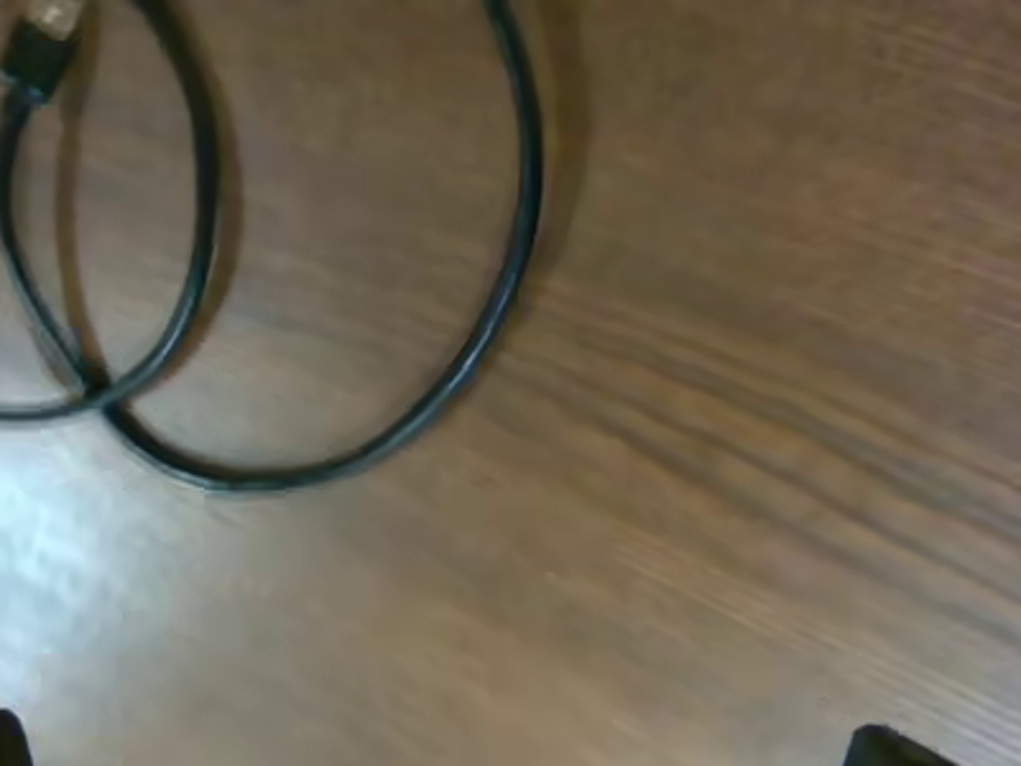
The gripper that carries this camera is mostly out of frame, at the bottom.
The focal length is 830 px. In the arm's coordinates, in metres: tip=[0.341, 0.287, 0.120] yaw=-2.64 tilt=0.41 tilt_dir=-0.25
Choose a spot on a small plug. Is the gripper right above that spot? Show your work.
Small plug: pixel (44, 39)
Going straight down, the gripper lands at: (595, 522)
Error right in the image ≈ -0.156 m
Error up in the image ≈ 0.131 m
Image right, in the arm's axes = (cos(yaw), sin(yaw)) = (cos(-2.64), sin(-2.64)) = (-0.877, -0.481)
Image up, in the arm's axes = (-sin(yaw), cos(yaw)) = (0.481, -0.877)
Move = error right * image right + error up * image up = -0.156 * (-0.877, -0.481) + 0.131 * (0.481, -0.877) = (0.200, -0.040) m
Goal = tip + move = (0.341, 0.287) + (0.200, -0.040) = (0.541, 0.247) m
Length of the move = sqrt(0.200^2 + (-0.040)^2) = 0.204 m
Lined up (within 0.02 m)? 0.204 >= 0.02, so no
